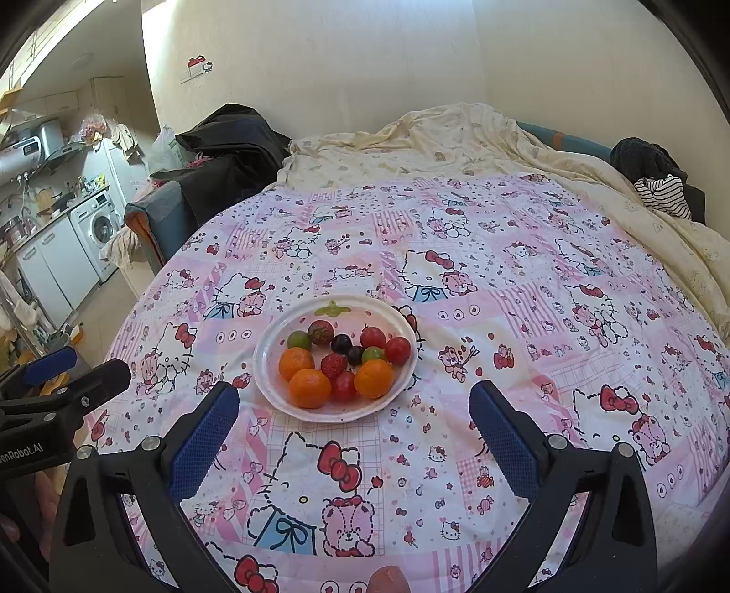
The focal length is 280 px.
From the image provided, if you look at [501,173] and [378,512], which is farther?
[501,173]

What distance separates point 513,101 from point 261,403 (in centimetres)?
174.6

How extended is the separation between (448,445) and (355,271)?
324 millimetres

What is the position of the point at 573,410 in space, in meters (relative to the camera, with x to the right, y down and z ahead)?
(0.235, 0.114, 0.217)

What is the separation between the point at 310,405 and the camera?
0.281m

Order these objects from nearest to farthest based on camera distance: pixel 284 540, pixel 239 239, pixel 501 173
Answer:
pixel 284 540, pixel 239 239, pixel 501 173

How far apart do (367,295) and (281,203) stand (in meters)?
0.497

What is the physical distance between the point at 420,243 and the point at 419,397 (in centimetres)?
31.3

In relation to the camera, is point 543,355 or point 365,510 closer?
point 365,510

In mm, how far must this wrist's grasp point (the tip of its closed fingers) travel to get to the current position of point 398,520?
152

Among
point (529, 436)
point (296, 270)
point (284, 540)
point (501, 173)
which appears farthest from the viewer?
point (501, 173)

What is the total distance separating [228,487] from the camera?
21.7cm

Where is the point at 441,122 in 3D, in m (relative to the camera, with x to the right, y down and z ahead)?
(0.452, -0.932, 1.182)

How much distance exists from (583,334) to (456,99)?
159.5cm

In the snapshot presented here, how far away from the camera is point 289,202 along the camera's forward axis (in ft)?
2.558

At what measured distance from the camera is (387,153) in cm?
114.9

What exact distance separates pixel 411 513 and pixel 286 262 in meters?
0.459

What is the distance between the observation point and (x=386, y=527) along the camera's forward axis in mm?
172

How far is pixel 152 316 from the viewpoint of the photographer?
1.314 feet

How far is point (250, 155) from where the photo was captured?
1.046 metres

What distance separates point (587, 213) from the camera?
21.17 inches

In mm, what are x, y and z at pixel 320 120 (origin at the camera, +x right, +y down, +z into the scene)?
(-192, -1037, 1345)

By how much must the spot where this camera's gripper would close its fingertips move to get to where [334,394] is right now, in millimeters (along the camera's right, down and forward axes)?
(-23, 64, 171)

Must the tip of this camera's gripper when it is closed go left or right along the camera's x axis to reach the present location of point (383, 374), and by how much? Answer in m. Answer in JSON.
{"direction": "right", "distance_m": 0.029}

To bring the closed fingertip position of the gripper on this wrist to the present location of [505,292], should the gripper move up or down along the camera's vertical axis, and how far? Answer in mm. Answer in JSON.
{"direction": "up", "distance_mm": 53}

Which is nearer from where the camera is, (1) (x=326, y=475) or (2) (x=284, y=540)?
(2) (x=284, y=540)

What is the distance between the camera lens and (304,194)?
873 mm
